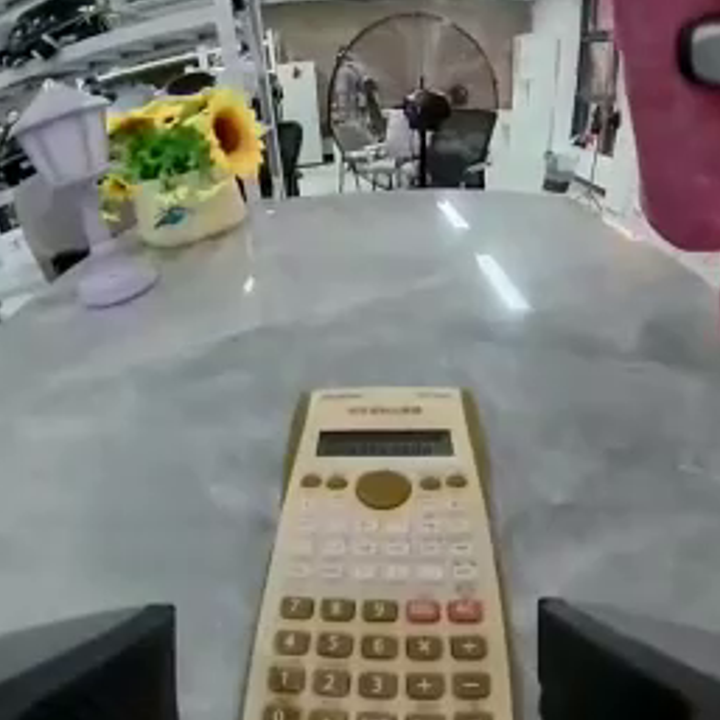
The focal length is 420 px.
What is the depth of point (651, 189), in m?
0.161
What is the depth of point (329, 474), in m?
0.161
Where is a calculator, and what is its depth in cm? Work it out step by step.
Position in the image: (388, 584)
Edge pixels: (264, 584), (500, 584)
Apparent size = 500 - 264 = 236 px
True size ~ 7.5 cm
Distance = focal length * true size / apparent size = 420 * 7.5 / 236 = 13.3 cm
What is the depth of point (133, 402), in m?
0.235
